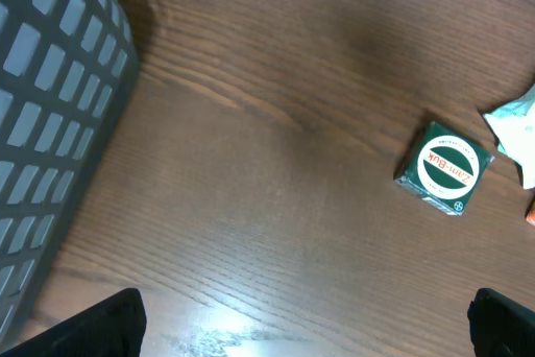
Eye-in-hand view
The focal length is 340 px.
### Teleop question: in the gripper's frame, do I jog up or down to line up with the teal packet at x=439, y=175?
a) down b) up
a

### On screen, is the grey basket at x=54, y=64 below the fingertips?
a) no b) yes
a

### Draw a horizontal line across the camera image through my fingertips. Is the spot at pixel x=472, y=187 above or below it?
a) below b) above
b

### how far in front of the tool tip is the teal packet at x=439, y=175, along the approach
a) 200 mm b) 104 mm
a

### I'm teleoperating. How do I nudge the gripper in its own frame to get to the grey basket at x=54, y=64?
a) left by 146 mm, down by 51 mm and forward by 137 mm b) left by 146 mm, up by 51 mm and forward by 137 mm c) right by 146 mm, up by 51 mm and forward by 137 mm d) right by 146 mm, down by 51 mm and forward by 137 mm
b

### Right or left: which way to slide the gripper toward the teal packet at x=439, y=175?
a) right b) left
a

